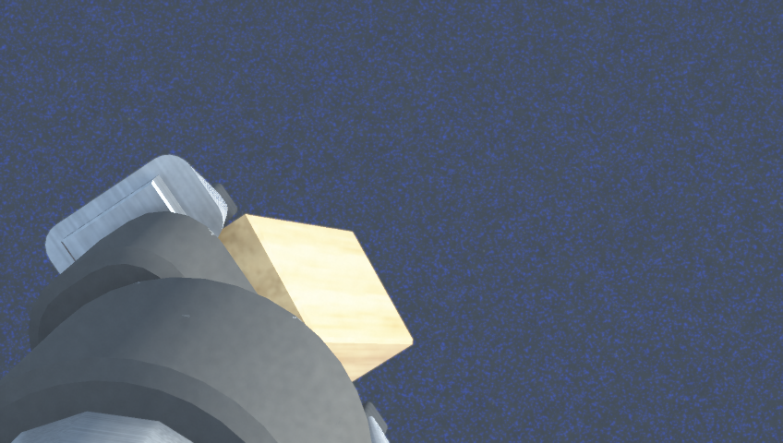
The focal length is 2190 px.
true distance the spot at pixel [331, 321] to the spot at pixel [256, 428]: 14.0 cm.
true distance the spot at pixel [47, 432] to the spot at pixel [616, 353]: 162.0 cm.
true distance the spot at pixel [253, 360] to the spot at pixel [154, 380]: 2.5 cm.
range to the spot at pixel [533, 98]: 213.3 cm.
